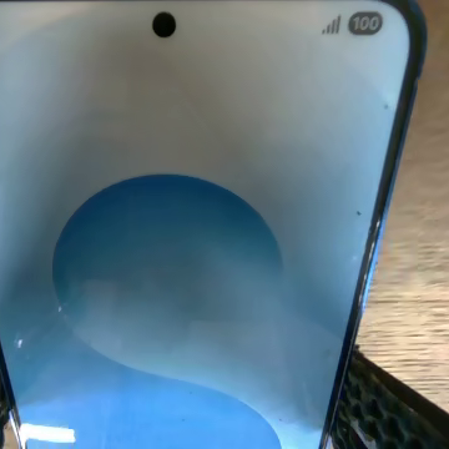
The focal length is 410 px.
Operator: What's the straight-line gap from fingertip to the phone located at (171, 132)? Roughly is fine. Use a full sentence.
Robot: The separation between the fingertips and the phone located at (171, 132) measures 0.06 m.
